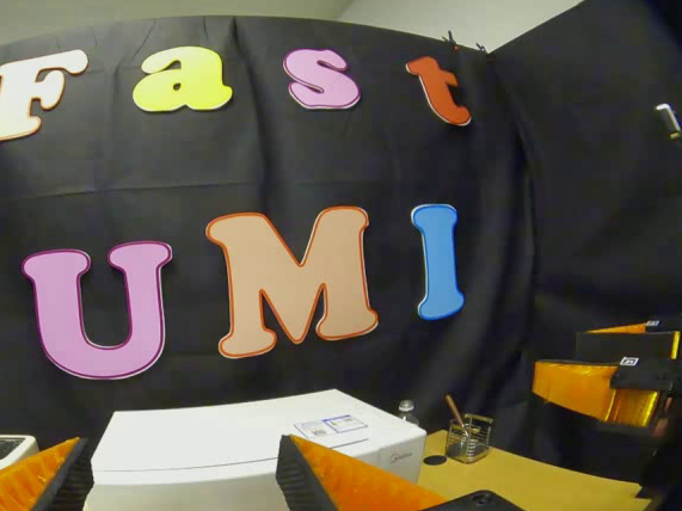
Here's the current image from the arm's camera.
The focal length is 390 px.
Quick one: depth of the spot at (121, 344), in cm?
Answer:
60.9
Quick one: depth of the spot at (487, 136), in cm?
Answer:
106.6
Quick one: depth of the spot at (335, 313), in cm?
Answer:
78.9
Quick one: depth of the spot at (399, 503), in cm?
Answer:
9.3
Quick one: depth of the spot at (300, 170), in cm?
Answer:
81.7
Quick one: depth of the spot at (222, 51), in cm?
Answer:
82.2
